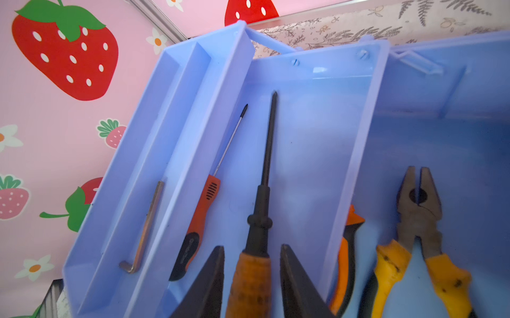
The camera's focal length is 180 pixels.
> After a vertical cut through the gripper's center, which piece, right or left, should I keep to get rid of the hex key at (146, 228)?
Right.
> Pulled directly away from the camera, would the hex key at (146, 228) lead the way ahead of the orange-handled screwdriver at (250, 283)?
Yes.
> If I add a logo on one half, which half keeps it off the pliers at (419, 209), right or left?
Left.
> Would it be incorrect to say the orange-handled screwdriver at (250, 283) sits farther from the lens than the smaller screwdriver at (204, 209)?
Yes.
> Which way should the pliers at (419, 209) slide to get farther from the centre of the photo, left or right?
Right.
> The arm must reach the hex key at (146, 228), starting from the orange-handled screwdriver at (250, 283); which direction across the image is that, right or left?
Left.
